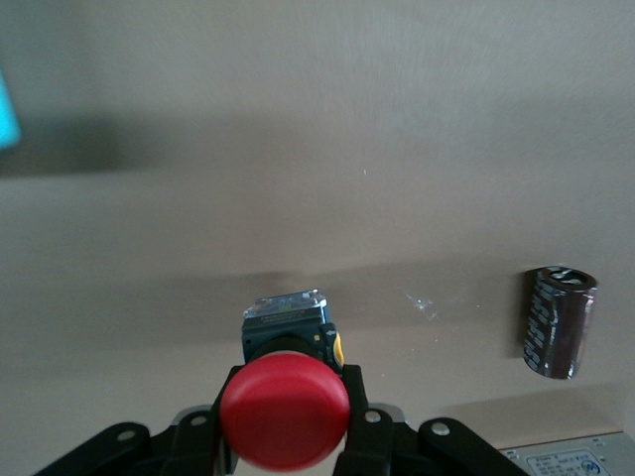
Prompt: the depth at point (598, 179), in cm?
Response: It's roughly 21.2 centimetres from the lens.

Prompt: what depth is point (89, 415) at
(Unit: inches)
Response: Depth: 9.3 inches.

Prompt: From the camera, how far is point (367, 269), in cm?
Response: Maybe 21.8 centimetres.

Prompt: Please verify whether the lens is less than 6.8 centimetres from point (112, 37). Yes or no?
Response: no

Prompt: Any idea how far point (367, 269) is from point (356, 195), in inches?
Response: ~1.7 inches

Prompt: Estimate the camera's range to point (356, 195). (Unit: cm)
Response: Approximately 20.3 centimetres.

